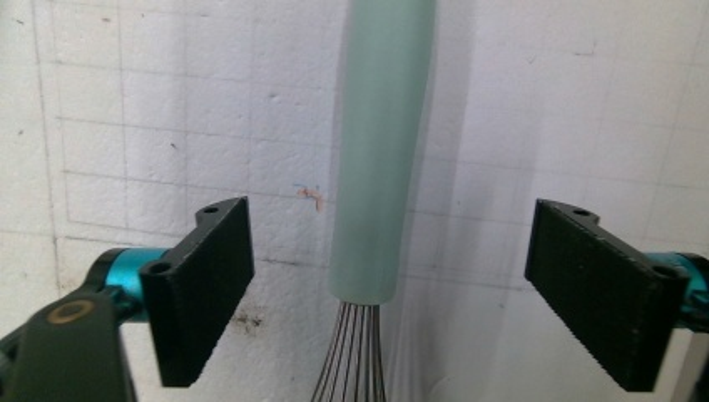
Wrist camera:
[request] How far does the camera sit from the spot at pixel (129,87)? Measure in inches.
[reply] 5.0 inches
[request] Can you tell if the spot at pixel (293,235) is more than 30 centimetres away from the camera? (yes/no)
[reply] No
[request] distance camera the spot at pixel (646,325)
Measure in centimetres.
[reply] 6.2 centimetres
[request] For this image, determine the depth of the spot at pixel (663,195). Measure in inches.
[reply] 4.9 inches
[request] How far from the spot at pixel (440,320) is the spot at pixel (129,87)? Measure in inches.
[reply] 5.6 inches
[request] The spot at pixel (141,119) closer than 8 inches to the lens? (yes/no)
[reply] Yes
